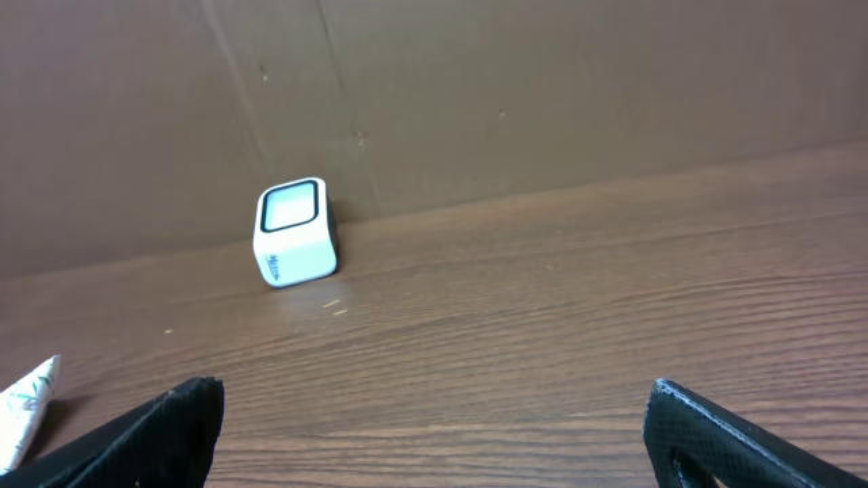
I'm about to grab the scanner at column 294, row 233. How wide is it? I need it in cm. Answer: about 9.2 cm
